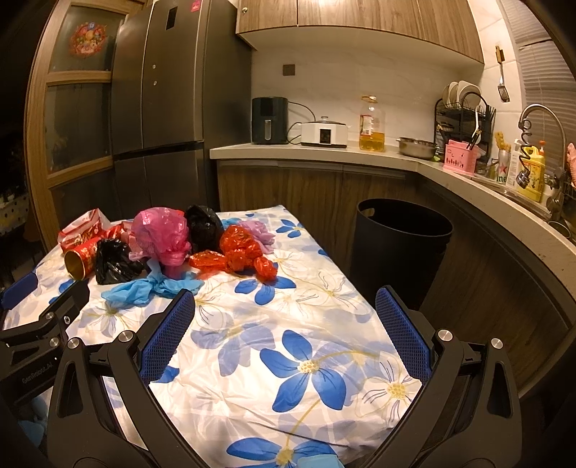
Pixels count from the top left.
dist the black trash bin near (400, 245) to the counter near (324, 153) ... 0.652 meters
lens-to-counter near (324, 153) distance ... 0.891 meters
spatial distance the table near (317, 324) to the pink bag near (162, 234) ... 0.243 meters
viewer distance to the table near (317, 324) ... 0.256 meters
